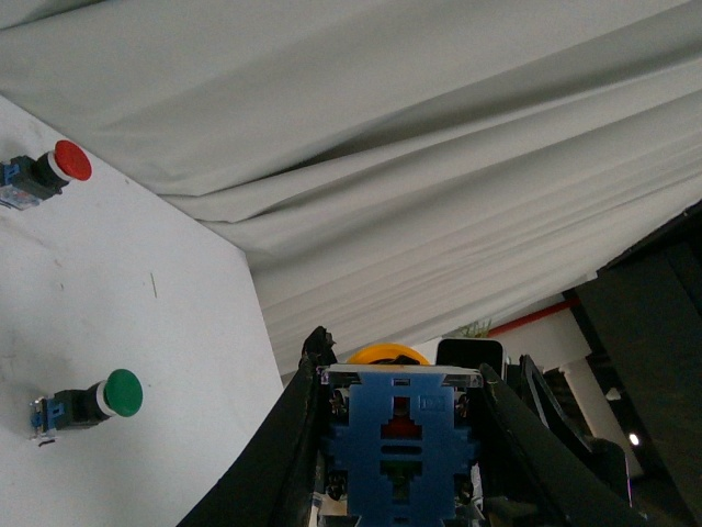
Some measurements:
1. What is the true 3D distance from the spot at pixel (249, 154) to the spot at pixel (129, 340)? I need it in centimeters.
28.5 cm or so.
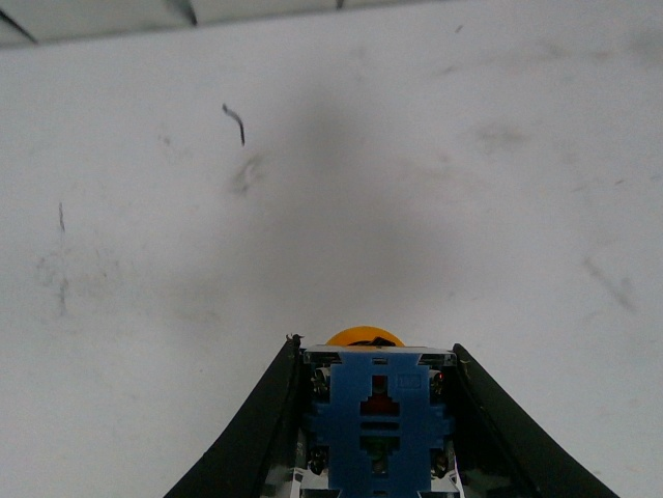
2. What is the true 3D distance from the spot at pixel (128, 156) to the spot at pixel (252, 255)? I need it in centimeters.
11.1 cm or so.
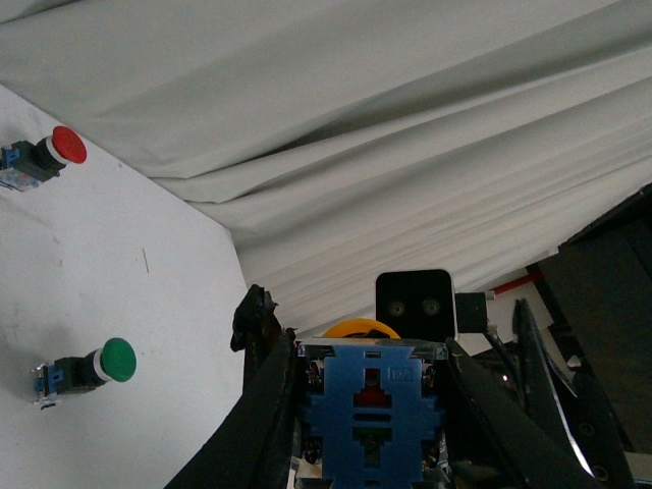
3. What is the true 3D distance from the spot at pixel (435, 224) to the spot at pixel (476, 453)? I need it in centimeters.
98.4 cm or so.
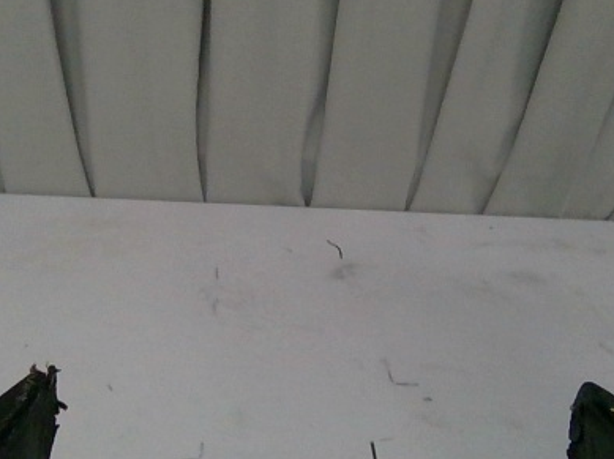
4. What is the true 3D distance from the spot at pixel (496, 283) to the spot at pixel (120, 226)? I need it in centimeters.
37.4 cm or so.
